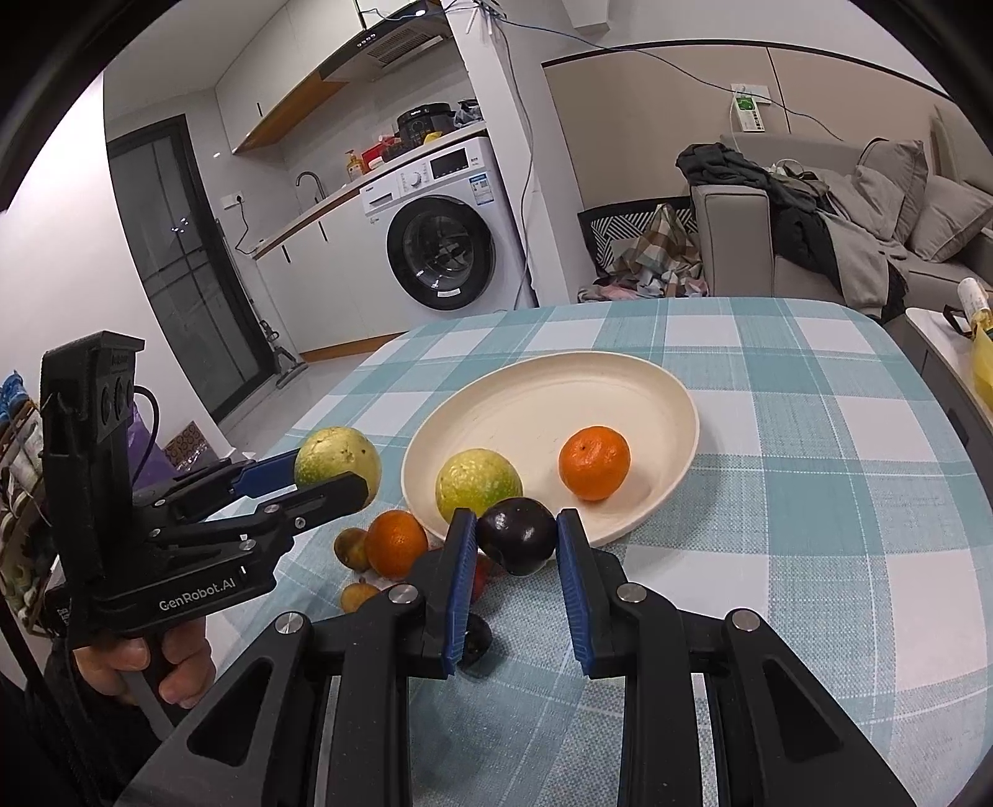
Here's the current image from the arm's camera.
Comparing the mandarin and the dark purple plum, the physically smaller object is the dark purple plum.
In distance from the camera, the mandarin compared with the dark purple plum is farther.
